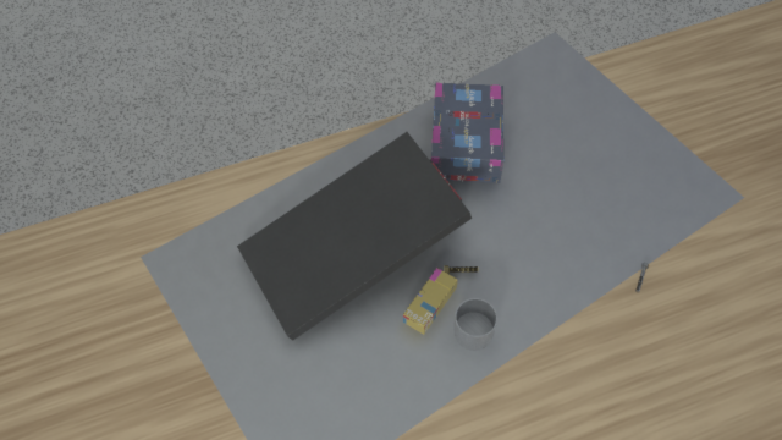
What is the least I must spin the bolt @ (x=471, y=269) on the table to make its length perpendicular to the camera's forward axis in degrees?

0 degrees

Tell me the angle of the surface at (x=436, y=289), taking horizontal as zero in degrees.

0 degrees

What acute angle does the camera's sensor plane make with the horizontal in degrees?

32 degrees

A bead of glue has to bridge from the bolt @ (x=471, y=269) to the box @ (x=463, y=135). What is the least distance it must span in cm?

10.4 centimetres

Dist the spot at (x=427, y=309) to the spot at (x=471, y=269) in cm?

6.7 centimetres

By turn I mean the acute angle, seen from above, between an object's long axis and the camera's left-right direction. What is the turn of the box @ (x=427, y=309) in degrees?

56 degrees

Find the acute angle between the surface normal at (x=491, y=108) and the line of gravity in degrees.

0 degrees

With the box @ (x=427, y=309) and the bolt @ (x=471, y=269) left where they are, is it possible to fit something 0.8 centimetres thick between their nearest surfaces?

No

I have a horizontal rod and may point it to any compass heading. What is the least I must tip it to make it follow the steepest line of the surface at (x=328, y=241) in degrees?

15 degrees

